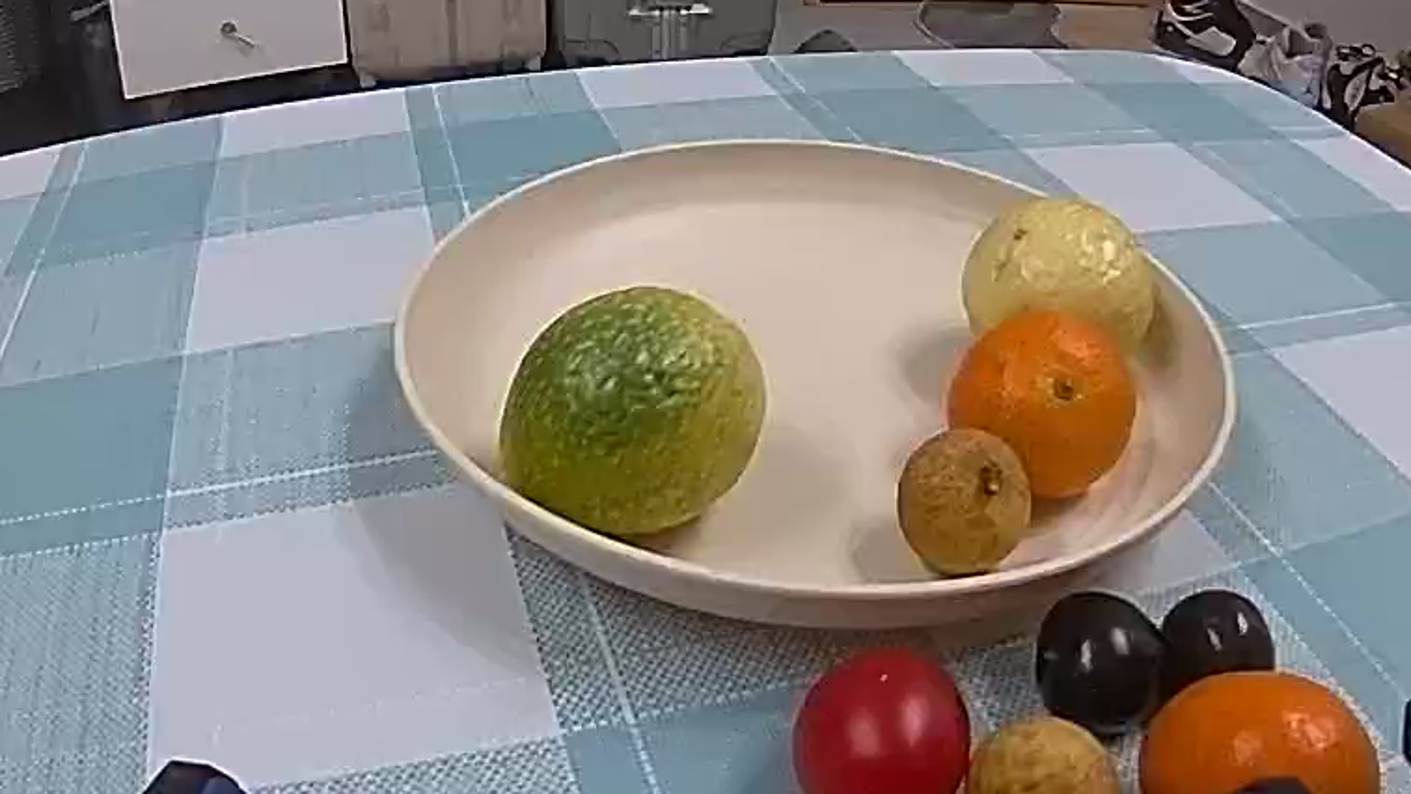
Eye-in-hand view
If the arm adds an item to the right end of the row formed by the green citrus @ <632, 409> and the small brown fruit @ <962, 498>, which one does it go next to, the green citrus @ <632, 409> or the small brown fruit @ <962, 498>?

the small brown fruit

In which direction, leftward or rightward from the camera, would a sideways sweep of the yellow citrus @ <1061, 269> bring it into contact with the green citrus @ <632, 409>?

leftward

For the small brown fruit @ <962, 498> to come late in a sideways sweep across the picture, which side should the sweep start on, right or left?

left

